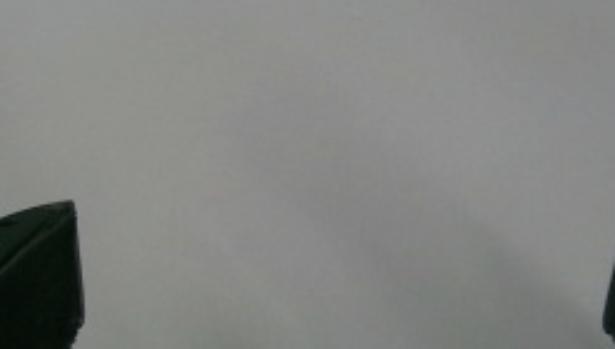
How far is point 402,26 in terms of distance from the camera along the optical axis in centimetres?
26.4

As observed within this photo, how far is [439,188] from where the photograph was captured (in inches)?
7.76

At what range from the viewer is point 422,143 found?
0.212 meters

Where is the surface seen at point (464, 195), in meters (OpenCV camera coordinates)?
(0.055, 0.008, 0.194)

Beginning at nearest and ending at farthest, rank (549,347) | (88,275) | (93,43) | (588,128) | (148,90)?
(549,347)
(88,275)
(588,128)
(148,90)
(93,43)

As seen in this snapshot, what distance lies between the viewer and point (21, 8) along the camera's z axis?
29.6 centimetres

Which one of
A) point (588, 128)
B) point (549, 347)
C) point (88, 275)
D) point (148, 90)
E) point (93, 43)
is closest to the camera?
point (549, 347)

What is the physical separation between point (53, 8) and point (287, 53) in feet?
0.463

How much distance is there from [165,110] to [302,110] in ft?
0.196

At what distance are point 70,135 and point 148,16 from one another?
0.296 feet

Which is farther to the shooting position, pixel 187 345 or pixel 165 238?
pixel 165 238

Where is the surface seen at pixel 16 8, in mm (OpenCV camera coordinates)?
(-163, -93, 297)

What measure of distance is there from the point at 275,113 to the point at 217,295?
0.086 metres

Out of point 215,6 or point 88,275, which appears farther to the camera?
point 215,6

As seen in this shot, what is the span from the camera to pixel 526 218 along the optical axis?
7.34 inches

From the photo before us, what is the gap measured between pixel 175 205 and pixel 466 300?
0.347ft

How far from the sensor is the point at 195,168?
0.209 metres

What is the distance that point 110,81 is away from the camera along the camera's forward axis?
248mm

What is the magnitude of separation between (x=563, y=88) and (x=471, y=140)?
0.052 metres

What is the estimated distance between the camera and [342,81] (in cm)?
23.9

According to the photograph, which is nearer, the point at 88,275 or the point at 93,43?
the point at 88,275

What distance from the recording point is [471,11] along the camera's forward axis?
26.9 cm

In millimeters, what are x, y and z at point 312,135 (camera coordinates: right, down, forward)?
(2, -15, 218)
